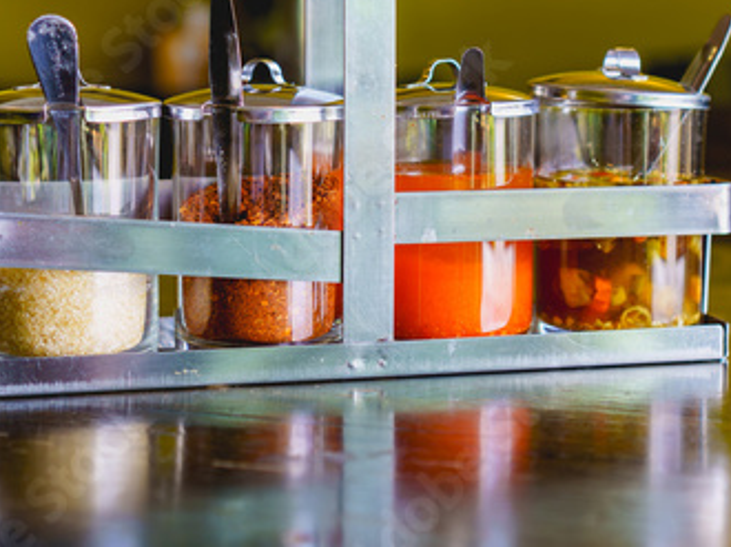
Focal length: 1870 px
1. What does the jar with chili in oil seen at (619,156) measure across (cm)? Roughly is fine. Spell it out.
seven centimetres
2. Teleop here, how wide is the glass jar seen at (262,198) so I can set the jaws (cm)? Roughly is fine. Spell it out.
six centimetres
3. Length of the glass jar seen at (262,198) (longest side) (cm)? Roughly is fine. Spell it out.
eleven centimetres
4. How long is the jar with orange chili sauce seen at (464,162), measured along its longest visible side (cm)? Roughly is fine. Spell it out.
eleven centimetres
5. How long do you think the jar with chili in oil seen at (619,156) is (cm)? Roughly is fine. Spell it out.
eleven centimetres
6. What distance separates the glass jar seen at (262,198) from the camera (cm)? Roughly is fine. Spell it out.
seventy-two centimetres
